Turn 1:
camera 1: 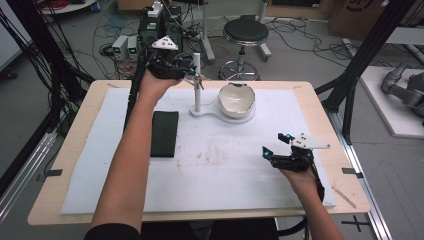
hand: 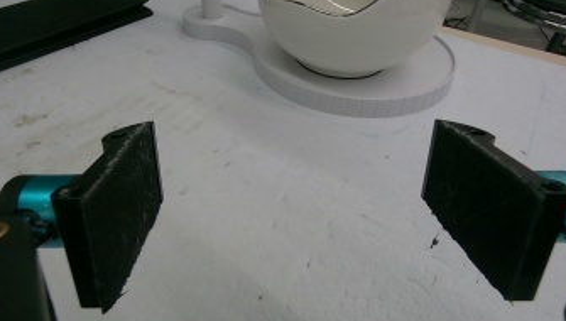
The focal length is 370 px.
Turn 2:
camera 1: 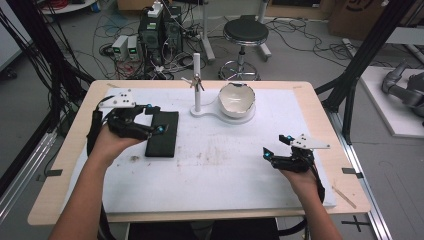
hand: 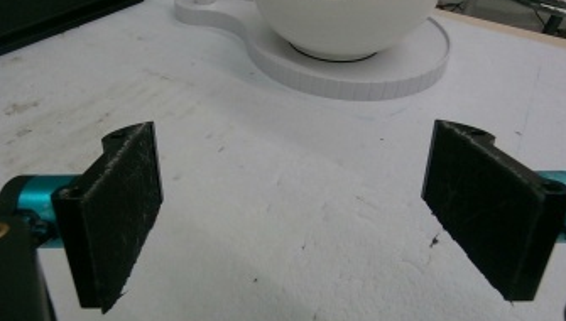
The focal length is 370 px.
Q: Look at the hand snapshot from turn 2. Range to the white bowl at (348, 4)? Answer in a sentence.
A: The range from the camera to the white bowl at (348, 4) is 8.5 inches.
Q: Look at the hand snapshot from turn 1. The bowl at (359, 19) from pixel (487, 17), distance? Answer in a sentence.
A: Taking depth into account, the bowl at (359, 19) and pixel (487, 17) are 91.0 inches apart.
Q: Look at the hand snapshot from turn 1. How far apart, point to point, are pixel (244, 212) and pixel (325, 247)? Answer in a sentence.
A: Measured point to point, pixel (244, 212) and pixel (325, 247) are 1.8 inches apart.
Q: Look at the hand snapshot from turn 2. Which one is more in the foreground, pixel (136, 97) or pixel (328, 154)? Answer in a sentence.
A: When pixel (136, 97) and pixel (328, 154) are compared by distance to the camera, the closer is pixel (328, 154).
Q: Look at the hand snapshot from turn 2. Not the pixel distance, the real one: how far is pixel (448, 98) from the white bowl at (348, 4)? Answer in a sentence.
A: The distance from pixel (448, 98) to the white bowl at (348, 4) is 4.1 inches.
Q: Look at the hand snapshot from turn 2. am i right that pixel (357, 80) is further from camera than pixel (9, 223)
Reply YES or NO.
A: YES.
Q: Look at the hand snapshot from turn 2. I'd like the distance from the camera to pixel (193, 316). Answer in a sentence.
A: The range from the camera to pixel (193, 316) is 5.7 inches.
